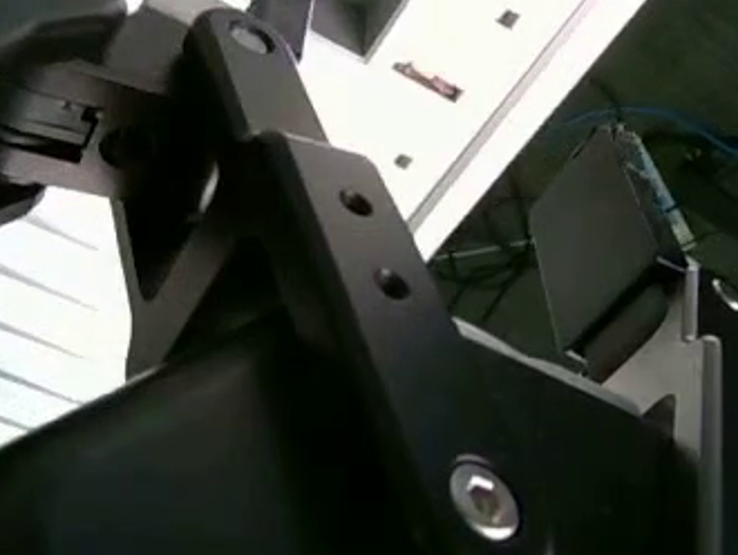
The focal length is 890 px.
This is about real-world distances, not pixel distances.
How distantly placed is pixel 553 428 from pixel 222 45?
0.059 m

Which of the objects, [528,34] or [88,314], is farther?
[88,314]

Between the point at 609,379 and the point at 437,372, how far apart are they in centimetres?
6.1

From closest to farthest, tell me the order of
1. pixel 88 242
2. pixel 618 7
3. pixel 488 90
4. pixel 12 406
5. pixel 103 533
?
pixel 103 533
pixel 618 7
pixel 488 90
pixel 88 242
pixel 12 406

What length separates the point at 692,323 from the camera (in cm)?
11.6

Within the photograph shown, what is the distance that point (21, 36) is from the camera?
3.62 inches

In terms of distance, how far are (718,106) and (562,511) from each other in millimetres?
1325

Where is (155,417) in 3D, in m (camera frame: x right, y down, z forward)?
(-0.017, 0.011, 0.071)

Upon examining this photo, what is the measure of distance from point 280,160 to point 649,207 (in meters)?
0.073

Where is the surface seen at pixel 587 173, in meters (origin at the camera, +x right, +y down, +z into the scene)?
(0.038, -0.018, 0.155)

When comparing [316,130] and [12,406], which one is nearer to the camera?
[316,130]

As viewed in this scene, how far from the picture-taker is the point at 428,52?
0.359m

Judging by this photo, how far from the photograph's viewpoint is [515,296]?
5.096ft

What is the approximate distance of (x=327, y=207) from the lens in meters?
0.089

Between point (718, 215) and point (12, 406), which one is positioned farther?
point (718, 215)

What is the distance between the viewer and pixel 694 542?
8.1 cm

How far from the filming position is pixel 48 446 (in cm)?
6.6

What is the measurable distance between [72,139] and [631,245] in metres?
0.083

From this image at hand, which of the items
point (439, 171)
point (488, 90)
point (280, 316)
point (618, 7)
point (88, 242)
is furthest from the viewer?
point (88, 242)

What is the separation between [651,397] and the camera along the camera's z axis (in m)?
0.113

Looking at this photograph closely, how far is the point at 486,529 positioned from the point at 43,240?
0.400 metres

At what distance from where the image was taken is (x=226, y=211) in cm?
9.7

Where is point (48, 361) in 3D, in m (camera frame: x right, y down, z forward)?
(-0.175, 0.046, 0.488)
